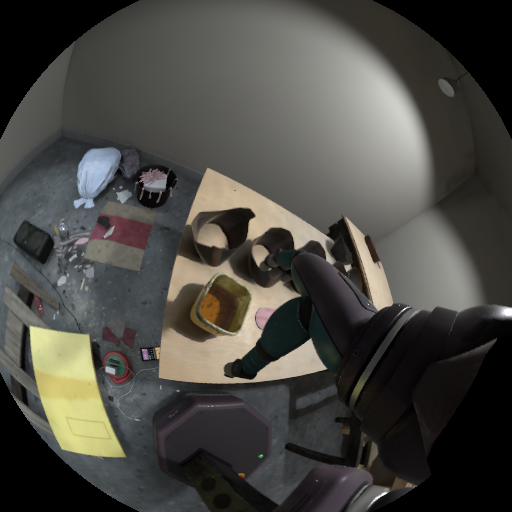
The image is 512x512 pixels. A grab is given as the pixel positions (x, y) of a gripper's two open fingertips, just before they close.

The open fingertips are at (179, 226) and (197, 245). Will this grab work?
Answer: No

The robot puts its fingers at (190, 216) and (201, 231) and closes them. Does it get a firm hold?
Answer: Yes

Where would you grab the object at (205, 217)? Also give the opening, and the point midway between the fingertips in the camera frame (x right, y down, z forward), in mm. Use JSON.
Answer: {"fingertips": [[200, 211], [204, 230]], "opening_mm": 54, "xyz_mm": [-122, -81, 368]}

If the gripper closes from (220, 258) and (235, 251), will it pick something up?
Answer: No

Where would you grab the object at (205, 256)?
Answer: [[223, 246], [223, 268]]

